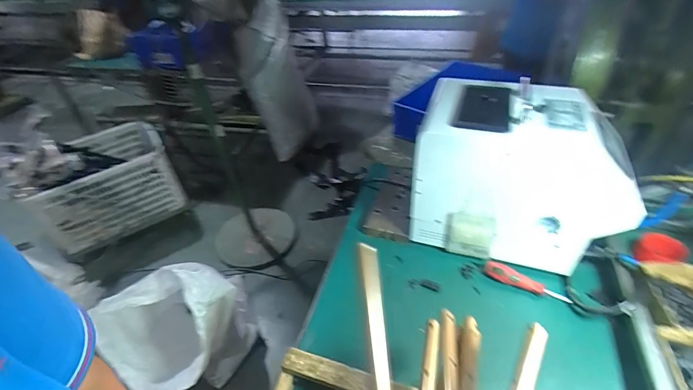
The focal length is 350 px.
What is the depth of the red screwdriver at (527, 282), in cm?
64.9
